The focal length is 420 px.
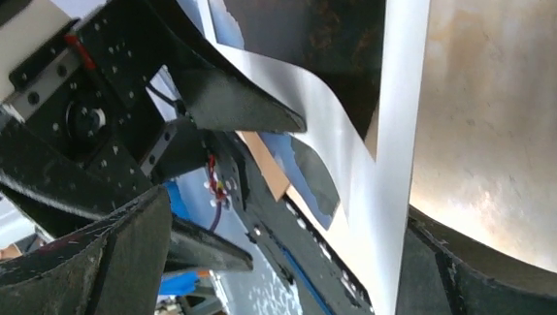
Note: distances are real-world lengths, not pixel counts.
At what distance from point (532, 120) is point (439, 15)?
0.147 ft

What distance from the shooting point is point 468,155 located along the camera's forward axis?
0.148m

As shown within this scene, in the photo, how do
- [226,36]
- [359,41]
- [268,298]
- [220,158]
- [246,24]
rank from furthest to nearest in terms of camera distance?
[268,298]
[220,158]
[226,36]
[246,24]
[359,41]

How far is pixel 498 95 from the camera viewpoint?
0.421 ft

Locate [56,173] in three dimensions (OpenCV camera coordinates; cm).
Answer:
(-8.8, 0.6, 16.7)

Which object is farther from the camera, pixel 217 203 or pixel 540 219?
pixel 217 203

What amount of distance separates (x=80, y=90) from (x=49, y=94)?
0.076 feet

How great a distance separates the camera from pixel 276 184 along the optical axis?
33.4cm

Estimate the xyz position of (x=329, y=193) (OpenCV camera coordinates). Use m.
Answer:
(0.031, 0.022, 0.258)

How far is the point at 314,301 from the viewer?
34.6cm

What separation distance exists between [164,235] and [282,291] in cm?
30.4

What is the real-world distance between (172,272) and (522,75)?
0.169 meters

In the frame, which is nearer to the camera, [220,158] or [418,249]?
[418,249]

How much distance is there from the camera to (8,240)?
0.419 m

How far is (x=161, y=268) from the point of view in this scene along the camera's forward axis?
0.447ft

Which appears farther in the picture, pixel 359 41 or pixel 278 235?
pixel 278 235

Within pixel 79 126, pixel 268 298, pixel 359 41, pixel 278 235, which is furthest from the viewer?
pixel 268 298

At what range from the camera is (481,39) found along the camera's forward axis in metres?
0.126

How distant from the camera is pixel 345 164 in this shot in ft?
0.740

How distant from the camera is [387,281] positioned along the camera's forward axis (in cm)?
12.4

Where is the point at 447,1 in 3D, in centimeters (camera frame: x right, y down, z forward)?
(5.4, -5.0, 13.1)

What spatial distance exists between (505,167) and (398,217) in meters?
0.048

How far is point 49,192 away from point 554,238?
17.8 cm
